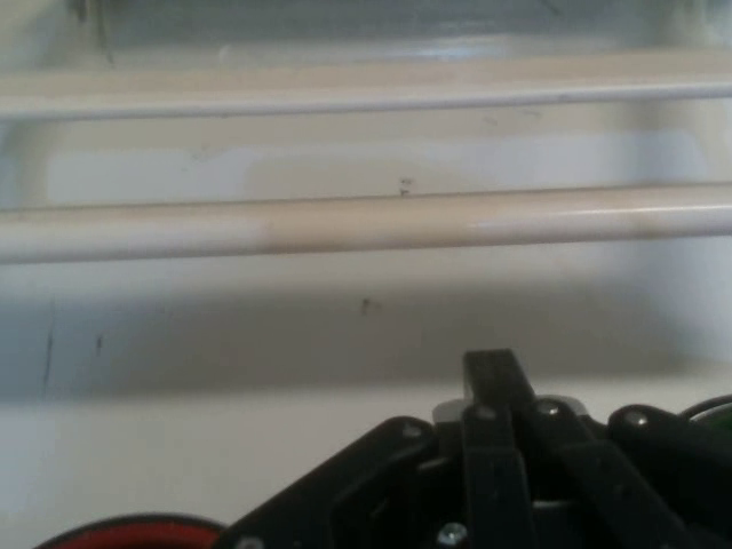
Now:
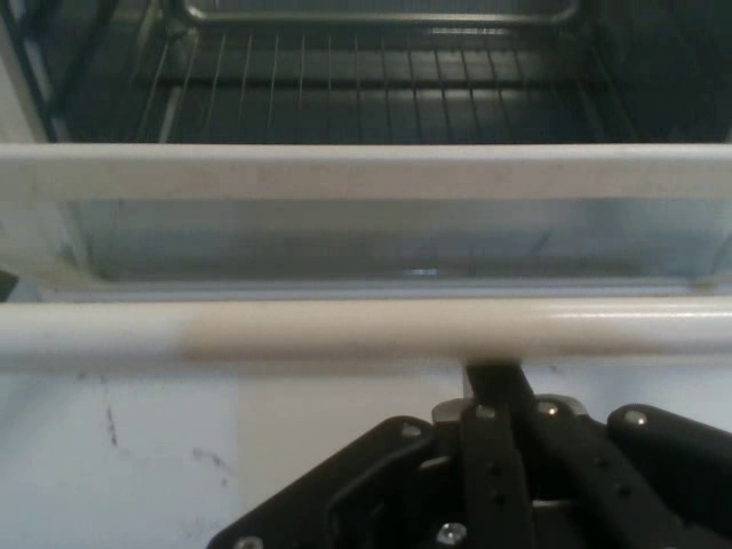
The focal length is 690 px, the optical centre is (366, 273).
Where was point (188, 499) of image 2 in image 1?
[189, 124]
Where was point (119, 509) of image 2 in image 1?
[124, 132]
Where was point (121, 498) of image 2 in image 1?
[125, 123]
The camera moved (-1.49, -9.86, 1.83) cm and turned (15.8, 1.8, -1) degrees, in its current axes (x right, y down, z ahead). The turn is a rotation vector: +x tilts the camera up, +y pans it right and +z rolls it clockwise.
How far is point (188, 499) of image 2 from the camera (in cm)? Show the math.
Same point in image 1: (189, 124)
Lens distortion: small
Without the rotation = (189, 124) rotated by (-15.8, -1.8, 1) degrees = (171, 313)
Disparity in y = 313 - 499 = -186 px
Pixels from centre = 313 - 273 = 40 px
Depth = (focal length * move down - pixels from centre * move ahead) / disparity = (690 * (-9.86) - 40 * 1.83) / (-186) = (-6803.4 - 73.2) / (-186) = -6876.6 / (-186) = 37.0 cm
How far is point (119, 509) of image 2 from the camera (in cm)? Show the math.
Same point in image 1: (124, 132)
Lens distortion: small
Without the rotation = (124, 132) rotated by (-15.8, -1.8, 1) degrees = (105, 319)
Disparity in y = 319 - 509 = -190 px
Pixels from centre = 319 - 273 = 46 px
Depth = (focal length * move down - pixels from centre * move ahead) / disparity = (690 * (-9.86) - 46 * 1.83) / (-190) = (-6803.4 - 84.18) / (-190) = -6887.58 / (-190) = 36.3 cm
